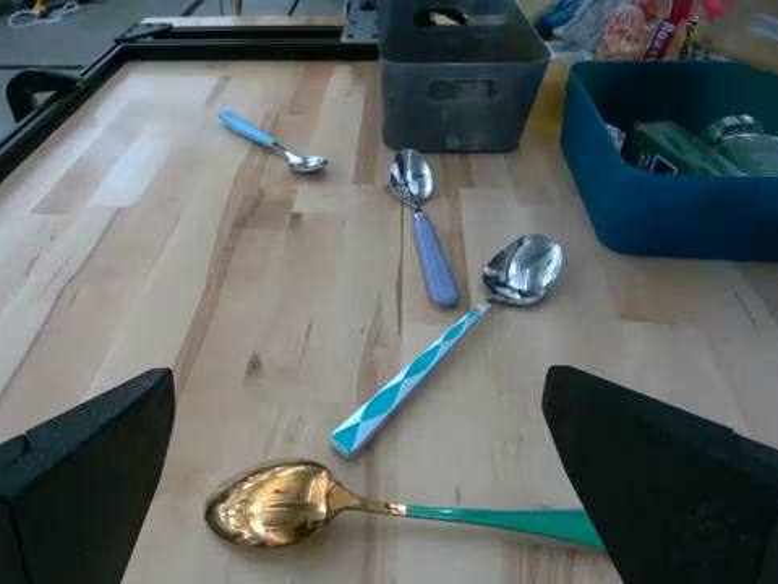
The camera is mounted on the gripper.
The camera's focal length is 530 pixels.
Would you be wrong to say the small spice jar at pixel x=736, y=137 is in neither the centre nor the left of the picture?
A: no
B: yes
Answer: A
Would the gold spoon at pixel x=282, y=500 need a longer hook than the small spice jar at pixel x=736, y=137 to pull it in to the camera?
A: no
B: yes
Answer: A
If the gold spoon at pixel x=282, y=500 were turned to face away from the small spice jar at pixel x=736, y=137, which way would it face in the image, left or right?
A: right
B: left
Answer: B
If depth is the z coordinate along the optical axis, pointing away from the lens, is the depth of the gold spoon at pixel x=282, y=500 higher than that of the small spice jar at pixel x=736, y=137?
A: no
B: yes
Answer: A
